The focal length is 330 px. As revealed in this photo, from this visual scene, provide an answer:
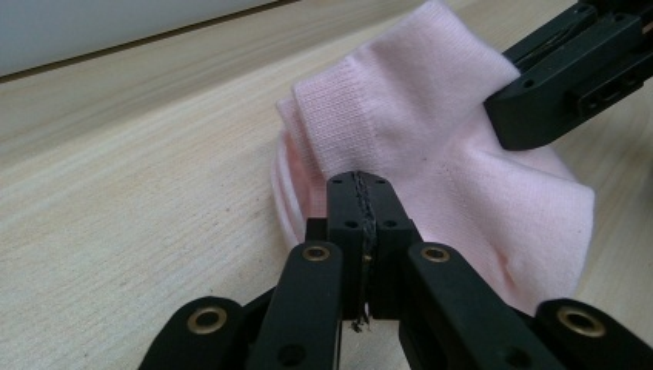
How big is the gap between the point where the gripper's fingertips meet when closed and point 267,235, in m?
0.033

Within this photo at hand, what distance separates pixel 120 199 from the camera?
114 mm

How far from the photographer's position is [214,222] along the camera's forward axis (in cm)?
11.6

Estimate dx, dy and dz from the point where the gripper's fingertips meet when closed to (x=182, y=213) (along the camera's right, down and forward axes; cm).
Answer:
(-6.0, 0.4, 0.3)

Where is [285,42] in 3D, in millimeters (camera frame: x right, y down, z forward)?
(-22, -78, 183)

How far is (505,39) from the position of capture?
23.8cm

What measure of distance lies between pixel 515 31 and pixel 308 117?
23.8 centimetres

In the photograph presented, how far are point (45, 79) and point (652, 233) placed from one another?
0.274m

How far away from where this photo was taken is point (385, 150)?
0.296 feet

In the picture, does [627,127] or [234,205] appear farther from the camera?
[627,127]

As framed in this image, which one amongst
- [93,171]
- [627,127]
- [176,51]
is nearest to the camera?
[93,171]

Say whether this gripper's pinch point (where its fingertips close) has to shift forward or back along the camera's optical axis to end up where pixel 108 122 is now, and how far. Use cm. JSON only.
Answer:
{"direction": "forward", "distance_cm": 1.9}

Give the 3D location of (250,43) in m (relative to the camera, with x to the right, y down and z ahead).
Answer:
(-0.040, -0.075, 0.177)

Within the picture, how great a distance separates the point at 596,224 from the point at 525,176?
0.096m

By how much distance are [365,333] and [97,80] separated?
0.148m

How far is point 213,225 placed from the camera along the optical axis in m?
0.115

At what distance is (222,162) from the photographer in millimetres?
131

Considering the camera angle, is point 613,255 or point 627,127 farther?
point 627,127

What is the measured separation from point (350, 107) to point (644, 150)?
0.205m

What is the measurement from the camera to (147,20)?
0.152 m

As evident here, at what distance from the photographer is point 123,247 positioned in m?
0.105

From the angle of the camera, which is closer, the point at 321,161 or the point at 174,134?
the point at 321,161

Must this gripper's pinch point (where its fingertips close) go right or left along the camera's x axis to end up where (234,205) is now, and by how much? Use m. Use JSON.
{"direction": "left", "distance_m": 0.043}

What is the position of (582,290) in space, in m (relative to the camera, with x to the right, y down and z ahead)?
(0.099, 0.041, 0.127)

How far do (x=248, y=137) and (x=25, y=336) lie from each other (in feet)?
0.304

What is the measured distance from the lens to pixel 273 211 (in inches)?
4.80

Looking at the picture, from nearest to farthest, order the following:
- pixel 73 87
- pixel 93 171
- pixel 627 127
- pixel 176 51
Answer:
pixel 93 171
pixel 73 87
pixel 176 51
pixel 627 127
